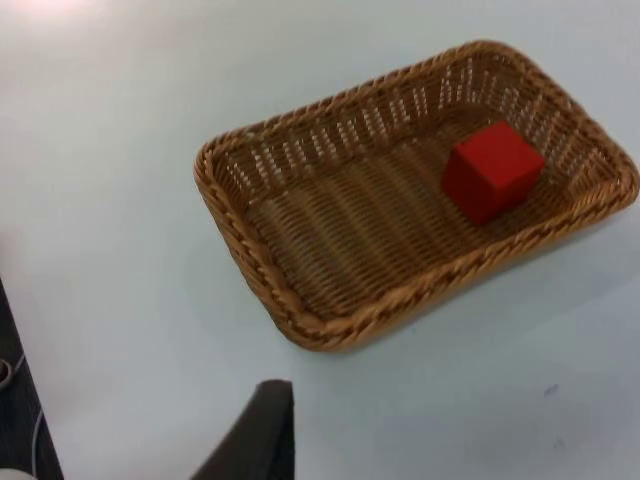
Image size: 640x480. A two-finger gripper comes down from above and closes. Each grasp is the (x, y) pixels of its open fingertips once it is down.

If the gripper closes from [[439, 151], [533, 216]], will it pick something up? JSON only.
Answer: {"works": true}

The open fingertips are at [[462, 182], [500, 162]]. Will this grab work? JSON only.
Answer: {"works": false, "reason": "too_narrow"}

